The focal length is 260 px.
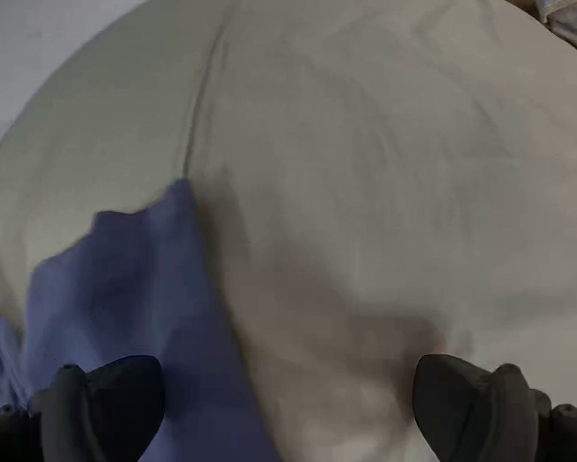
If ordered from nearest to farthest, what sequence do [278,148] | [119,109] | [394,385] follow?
[394,385] → [278,148] → [119,109]

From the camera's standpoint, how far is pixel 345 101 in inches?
4.79

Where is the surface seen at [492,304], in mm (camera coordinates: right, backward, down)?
(78, -76, 27)

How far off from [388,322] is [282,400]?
0.05 metres

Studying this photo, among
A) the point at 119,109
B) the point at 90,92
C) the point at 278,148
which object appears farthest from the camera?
the point at 90,92

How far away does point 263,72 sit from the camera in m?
0.14

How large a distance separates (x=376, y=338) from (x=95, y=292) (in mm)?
135

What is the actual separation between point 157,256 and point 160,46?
248mm

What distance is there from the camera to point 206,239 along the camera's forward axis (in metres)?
0.11

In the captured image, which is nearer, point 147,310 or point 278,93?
point 147,310

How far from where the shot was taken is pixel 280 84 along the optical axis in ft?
0.45

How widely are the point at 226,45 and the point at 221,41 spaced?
0.044ft

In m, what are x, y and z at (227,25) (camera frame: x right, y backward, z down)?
(-0.057, -0.190, -0.195)

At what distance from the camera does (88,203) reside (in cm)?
14.4

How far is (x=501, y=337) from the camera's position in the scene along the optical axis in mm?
70

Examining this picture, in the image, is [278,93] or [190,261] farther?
[278,93]

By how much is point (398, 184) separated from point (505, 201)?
0.05m

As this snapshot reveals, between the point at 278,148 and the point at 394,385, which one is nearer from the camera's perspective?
the point at 394,385

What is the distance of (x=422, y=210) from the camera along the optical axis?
94 millimetres

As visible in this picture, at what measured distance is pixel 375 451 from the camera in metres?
0.07

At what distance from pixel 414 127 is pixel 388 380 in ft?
0.36

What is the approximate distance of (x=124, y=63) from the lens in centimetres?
22.6

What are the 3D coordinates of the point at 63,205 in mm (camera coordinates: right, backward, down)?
(-181, -155, -23)
